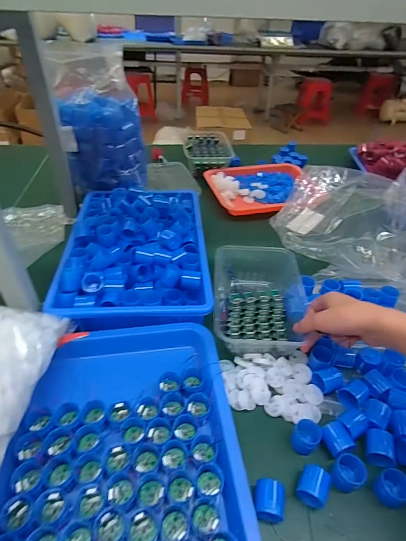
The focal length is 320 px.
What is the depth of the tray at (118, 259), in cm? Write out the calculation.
Opposite edges: (44, 300), (213, 299)
True size ≈ 30.8 cm
Size in pixels = sqrt((213 - 44)^2 + (300 - 299)^2) = 169 px
Distance from the camera = focal length * true size / size in pixels = 320 * 30.8 / 169 = 58.3 cm
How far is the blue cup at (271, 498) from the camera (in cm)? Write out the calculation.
Opposite edges: (269, 478), (269, 523)
True size ≈ 4.6 cm
Size in pixels = 523 - 478 = 45 px
Distance from the camera = focal length * true size / size in pixels = 320 * 4.6 / 45 = 32.7 cm
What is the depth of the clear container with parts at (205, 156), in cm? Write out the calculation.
Opposite edges: (184, 156), (230, 143)
True size ≈ 14.4 cm
Size in pixels = sqrt((230 - 184)^2 + (156 - 143)^2) = 48 px
Distance from the camera = focal length * true size / size in pixels = 320 * 14.4 / 48 = 96.0 cm
